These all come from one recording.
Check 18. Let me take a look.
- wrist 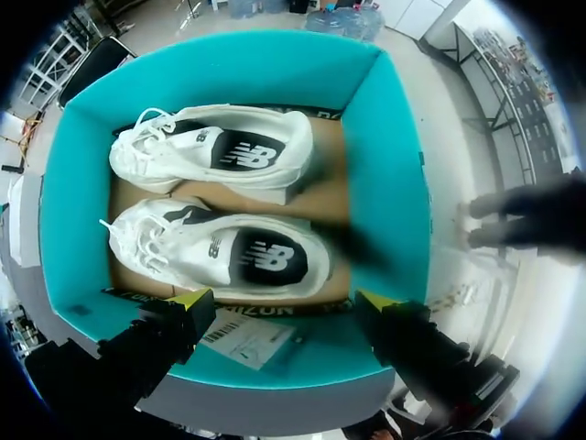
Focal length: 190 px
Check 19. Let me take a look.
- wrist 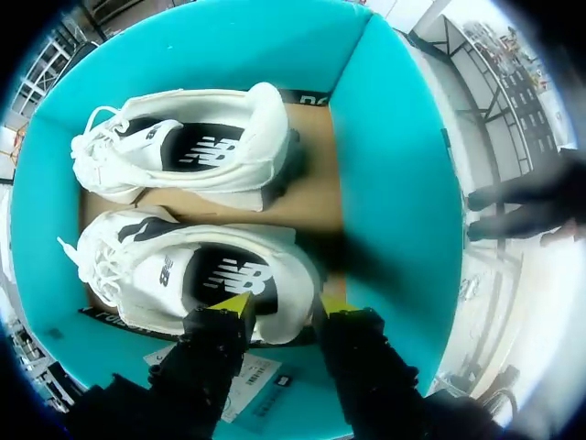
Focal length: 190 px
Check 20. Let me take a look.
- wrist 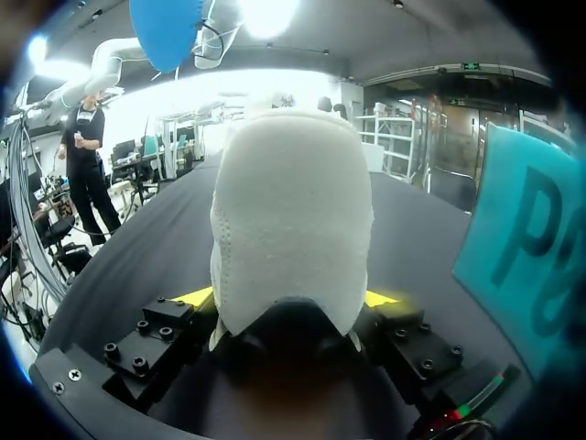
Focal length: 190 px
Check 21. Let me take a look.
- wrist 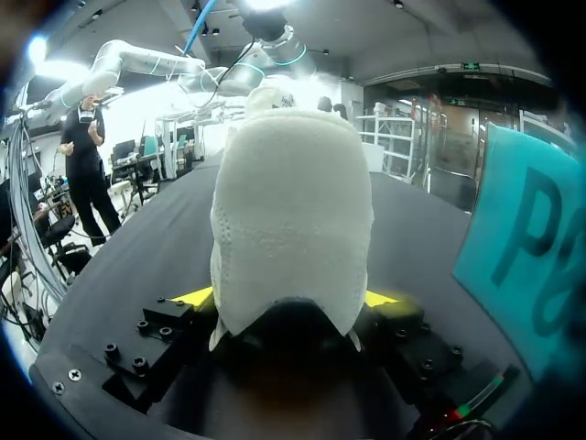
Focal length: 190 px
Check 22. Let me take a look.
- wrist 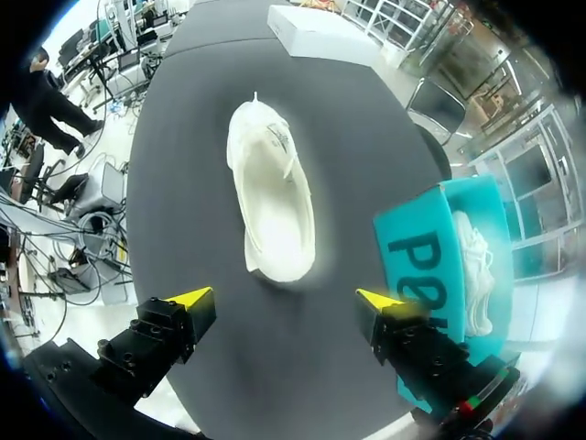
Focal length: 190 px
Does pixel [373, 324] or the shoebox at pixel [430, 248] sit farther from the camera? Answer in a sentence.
The shoebox at pixel [430, 248] is the farther one.
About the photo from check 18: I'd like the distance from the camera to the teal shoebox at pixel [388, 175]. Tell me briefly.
0.154 metres from the camera.
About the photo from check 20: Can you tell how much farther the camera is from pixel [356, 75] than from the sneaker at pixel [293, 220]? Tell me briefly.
Roughly 3.847 metres farther from the camera.
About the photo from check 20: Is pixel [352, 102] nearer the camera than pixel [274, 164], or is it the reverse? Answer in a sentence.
Pixel [274, 164] is nearer the lens.
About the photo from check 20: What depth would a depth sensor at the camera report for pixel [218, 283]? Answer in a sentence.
The depth is 0.072 metres.
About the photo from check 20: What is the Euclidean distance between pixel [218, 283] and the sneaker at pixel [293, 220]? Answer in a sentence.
My estimate is 0.040 metres.
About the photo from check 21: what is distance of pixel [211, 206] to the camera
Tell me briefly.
Maybe 0.305 metres.
